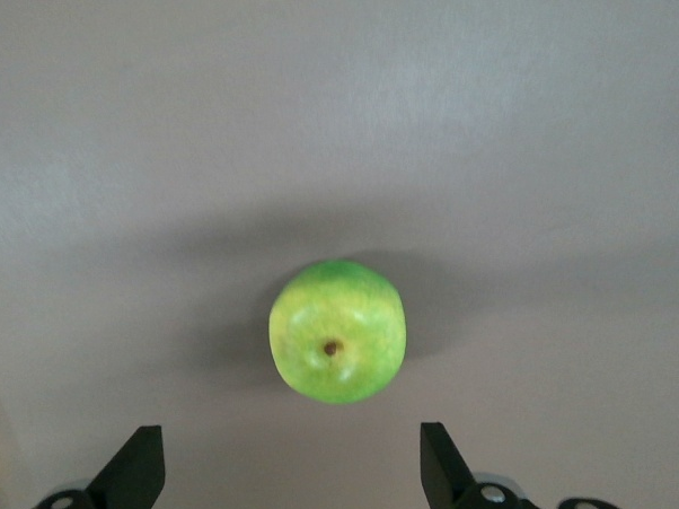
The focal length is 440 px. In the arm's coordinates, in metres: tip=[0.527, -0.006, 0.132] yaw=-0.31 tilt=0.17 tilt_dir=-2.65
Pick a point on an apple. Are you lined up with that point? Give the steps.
Apple: at (338, 331)
Going straight down, the gripper lands at: (315, 352)
Error right in the image ~ 0.012 m
Error up in the image ~ 0.013 m
Image right, in the arm's axes = (cos(yaw), sin(yaw)) = (cos(-0.31), sin(-0.31)) = (0.952, -0.305)
Image up, in the arm's axes = (-sin(yaw), cos(yaw)) = (0.305, 0.952)
Move = error right * image right + error up * image up = 0.012 * (0.952, -0.305) + 0.013 * (0.305, 0.952) = (0.015, 0.009) m
Target = tip + move = (0.527, -0.006) + (0.015, 0.009) = (0.542, 0.003) m
Distance to move = sqrt(0.015**2 + 0.009**2) = 0.017 m
Lined up (within 0.02 m)? 0.017 < 0.02, so yes
